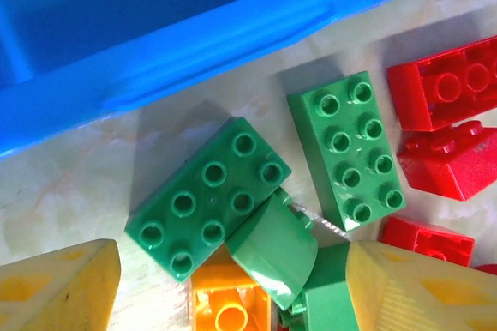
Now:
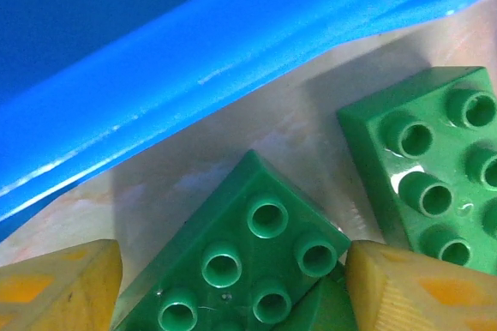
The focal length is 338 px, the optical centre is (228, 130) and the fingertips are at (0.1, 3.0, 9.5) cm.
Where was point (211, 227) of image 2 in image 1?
[207, 152]
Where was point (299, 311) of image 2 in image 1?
[258, 210]
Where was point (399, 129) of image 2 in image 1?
[320, 98]
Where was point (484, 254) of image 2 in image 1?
[368, 181]
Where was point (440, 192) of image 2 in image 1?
[343, 137]
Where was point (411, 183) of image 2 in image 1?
[327, 132]
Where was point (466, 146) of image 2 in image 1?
[358, 114]
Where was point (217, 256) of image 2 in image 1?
[212, 165]
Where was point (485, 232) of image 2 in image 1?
[369, 167]
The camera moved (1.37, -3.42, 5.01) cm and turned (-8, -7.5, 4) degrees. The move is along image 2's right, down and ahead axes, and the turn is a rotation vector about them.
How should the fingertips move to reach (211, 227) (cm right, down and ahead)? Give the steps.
In image 1: (207, 152)
Lens distortion: small
With the camera's turn undone = (207, 152) rotated by (8, 7.5, -4) degrees = (251, 105)
Disparity in y = 105 - 227 = -122 px
Pixels from centre = 105 - 130 = -25 px
Depth = (focal length * move down - pixels from centre * move ahead) / disparity = (338 * (-3.42) - (-25) * 5.01) / (-122) = (-1155.96 - (-125.25)) / (-122) = -1030.71 / (-122) = 8.4 cm
Right of the camera = (x - centre x) * depth / focal length = (211 - 228) * 8.4 / 338 = -0.4 cm
Down from the camera = (y - centre y) * depth / focal length = (227 - 130) * 8.4 / 338 = 2.4 cm
Offset = (right, down, depth) - fingertips = (-0.4, 2.4, 8.4) - (0.1, 3.0, 9.5) = (-0.5, -0.6, -1.1) cm
Would closing now pinch that exact spot? yes
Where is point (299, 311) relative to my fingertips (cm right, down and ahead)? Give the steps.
In image 1: (258, 210)
Lens distortion: small
With the camera's turn undone = (258, 210) rotated by (8, 7.5, -4) degrees = (306, 159)
Disparity in y = 159 - 311 = -152 px
Pixels from centre = 159 - 130 = 29 px
Depth = (focal length * move down - pixels from centre * move ahead) / disparity = (338 * (-3.42) - 29 * 5.01) / (-152) = (-1155.96 - 145.29) / (-152) = -1301.25 / (-152) = 8.6 cm
Right of the camera = (x - centre x) * depth / focal length = (299 - 228) * 8.6 / 338 = 1.8 cm
Down from the camera = (y - centre y) * depth / focal length = (311 - 130) * 8.6 / 338 = 4.6 cm
Offset = (right, down, depth) - fingertips = (1.8, 4.6, 8.6) - (0.1, 3.0, 9.5) = (1.7, 1.6, -0.9) cm
Would closing now pinch that exact spot? yes
